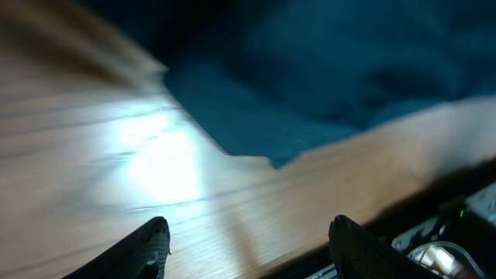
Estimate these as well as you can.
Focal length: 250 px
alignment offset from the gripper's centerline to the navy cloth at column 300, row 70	Right by 1.3 inches; up by 1.6 inches.
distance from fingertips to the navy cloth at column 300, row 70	4.4 inches.
